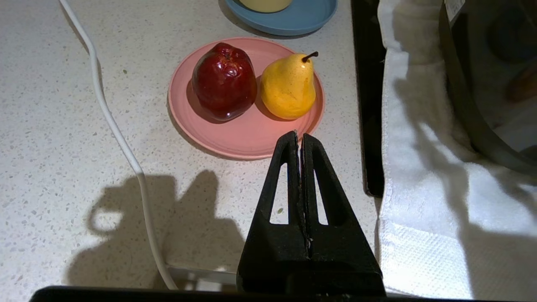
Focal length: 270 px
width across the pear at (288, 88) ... 6.6 centimetres
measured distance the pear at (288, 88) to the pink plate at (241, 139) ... 8.7 centimetres
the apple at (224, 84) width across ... 7.5 centimetres
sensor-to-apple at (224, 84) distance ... 29.4 centimetres
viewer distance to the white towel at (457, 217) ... 33.3 centimetres
